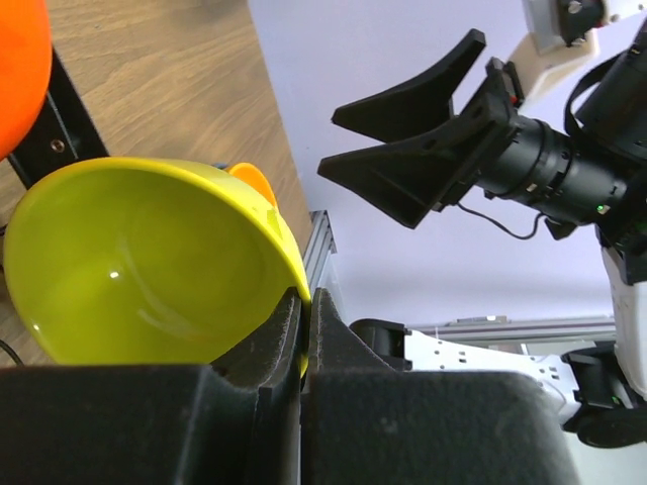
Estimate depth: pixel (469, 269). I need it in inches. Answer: 29.6in
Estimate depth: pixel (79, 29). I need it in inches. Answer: 9.7in
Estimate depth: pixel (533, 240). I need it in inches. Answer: 27.3in
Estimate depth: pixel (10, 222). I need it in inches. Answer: 4.7in
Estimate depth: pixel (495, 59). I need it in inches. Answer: 10.8in
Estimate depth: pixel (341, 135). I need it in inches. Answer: 25.6in
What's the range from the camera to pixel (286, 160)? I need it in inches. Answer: 23.4in
